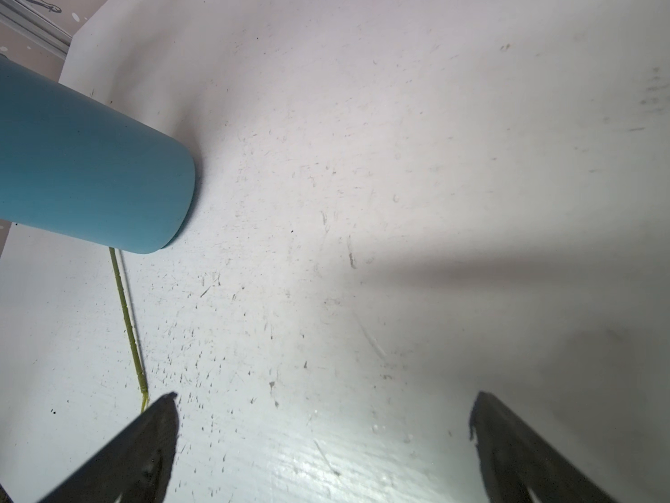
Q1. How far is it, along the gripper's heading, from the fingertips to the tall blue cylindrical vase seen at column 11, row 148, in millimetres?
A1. roughly 109 millimetres

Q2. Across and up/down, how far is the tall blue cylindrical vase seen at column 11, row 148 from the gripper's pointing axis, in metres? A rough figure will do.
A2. left: 0.17 metres and up: 0.05 metres

